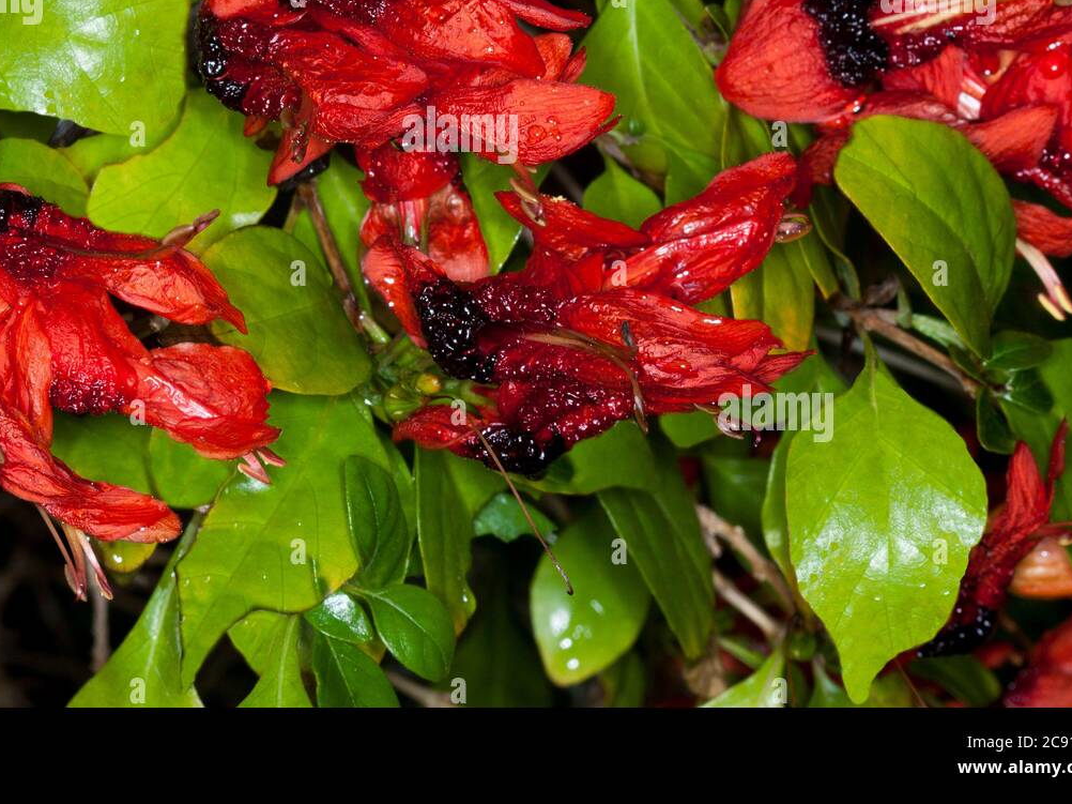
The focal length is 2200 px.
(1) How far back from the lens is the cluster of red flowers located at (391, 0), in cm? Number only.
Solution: 26.1
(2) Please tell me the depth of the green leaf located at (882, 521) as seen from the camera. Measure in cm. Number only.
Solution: 28.9
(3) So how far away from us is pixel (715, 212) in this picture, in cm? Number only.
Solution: 26.8
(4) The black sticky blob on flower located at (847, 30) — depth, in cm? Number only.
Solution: 29.0
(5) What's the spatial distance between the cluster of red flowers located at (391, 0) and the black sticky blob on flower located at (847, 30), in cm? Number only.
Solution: 6.6
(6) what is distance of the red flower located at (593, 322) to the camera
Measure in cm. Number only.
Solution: 26.1
